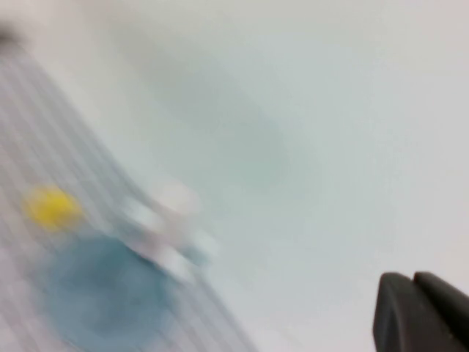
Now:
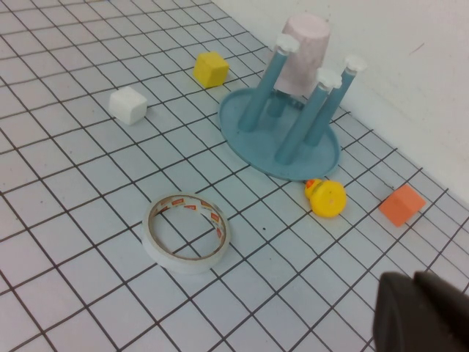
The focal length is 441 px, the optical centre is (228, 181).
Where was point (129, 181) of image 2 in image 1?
out of view
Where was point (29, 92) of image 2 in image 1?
out of view
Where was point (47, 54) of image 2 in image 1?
out of view
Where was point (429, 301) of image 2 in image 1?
on the gripper
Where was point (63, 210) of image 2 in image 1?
out of view
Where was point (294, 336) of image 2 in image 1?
out of view
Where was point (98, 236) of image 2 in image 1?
out of view
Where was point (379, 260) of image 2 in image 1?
out of view
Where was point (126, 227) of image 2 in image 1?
out of view
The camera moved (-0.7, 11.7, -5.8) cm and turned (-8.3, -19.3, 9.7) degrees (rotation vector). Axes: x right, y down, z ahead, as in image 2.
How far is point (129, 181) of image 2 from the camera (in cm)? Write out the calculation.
Same point in image 1: out of view, so can't triangulate
Depth by eye ≈ 50.0 cm
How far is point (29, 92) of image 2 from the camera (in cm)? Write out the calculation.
Same point in image 1: out of view, so can't triangulate
Depth by eye ≈ 54.2 cm
